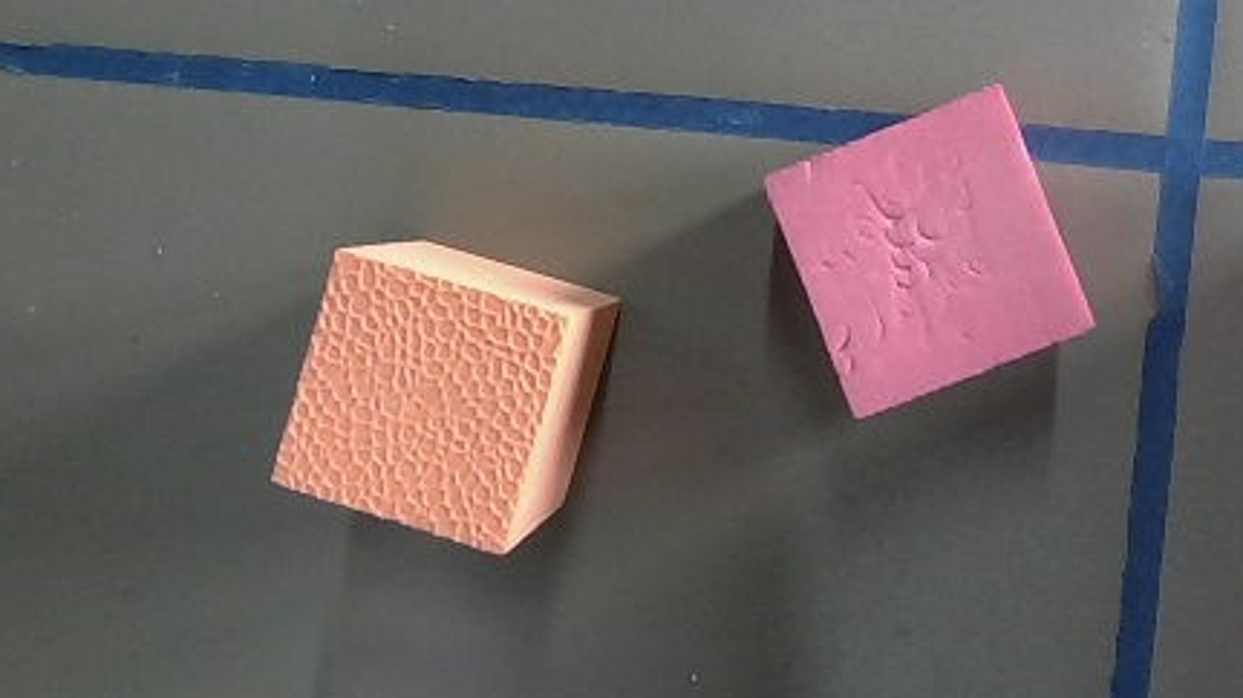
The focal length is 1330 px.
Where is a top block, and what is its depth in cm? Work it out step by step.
Position in the image: (918, 229)
Edge pixels: (882, 132), (976, 373)
Size in pixels = sqrt((976 - 882)^2 + (373 - 132)^2) = 259 px
Actual size: about 6.0 cm
Depth = focal length * actual size / size in pixels = 1330 * 6.0 / 259 = 30.8 cm
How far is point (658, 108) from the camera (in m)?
0.374
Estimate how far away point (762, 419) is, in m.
0.371
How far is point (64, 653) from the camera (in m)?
0.390
